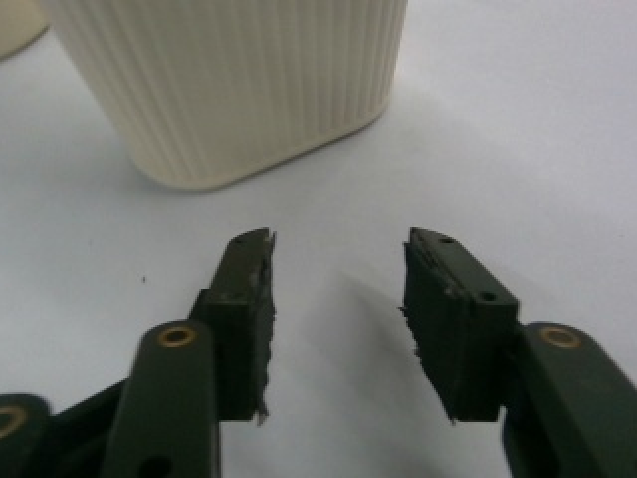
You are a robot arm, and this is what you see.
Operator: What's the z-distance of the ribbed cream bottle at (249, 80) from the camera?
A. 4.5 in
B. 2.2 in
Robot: A. 4.5 in
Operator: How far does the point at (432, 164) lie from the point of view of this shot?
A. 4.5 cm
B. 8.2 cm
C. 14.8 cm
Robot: C. 14.8 cm
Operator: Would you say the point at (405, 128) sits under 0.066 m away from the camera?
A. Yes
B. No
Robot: B. No
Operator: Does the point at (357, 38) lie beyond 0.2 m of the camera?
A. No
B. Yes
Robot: A. No
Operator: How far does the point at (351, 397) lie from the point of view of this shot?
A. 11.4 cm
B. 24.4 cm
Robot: A. 11.4 cm
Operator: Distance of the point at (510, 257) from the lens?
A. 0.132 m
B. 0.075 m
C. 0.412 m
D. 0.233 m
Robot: A. 0.132 m
